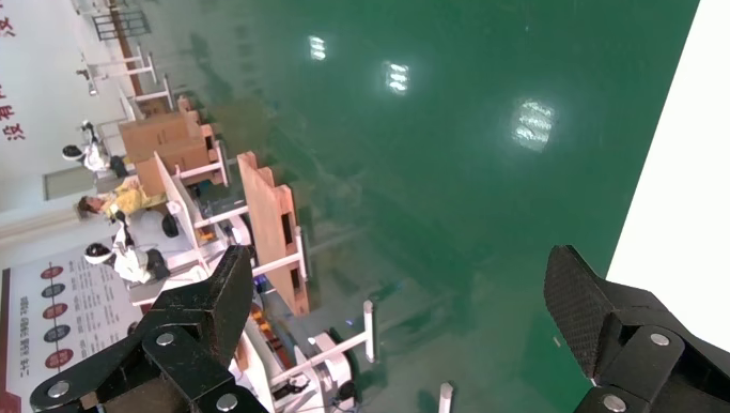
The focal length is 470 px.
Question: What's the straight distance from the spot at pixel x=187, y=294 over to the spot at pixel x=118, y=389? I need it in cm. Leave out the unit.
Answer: 3.4

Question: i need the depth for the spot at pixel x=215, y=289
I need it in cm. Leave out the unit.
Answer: 13.0

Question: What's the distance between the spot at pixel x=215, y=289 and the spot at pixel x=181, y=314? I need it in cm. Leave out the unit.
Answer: 1.3

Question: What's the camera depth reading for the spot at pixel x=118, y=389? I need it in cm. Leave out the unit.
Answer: 9.7

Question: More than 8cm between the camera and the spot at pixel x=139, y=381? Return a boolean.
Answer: true

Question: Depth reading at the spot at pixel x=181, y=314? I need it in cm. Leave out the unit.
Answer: 11.8

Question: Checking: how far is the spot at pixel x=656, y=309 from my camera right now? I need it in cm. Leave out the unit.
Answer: 11.5

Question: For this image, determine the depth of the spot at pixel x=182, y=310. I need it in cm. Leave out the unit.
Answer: 12.0

